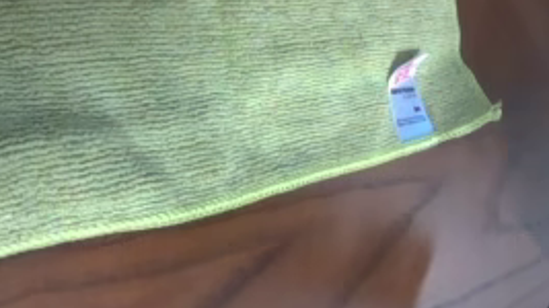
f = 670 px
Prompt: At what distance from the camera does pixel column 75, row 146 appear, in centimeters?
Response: 16.9

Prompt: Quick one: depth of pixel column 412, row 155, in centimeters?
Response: 31.1

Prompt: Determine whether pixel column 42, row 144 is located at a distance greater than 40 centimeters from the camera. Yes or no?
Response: No.

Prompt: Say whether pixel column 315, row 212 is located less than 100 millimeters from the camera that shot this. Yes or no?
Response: No.

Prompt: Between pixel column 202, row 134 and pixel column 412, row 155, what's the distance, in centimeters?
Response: 13.1

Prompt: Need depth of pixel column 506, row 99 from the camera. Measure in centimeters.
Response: 37.5

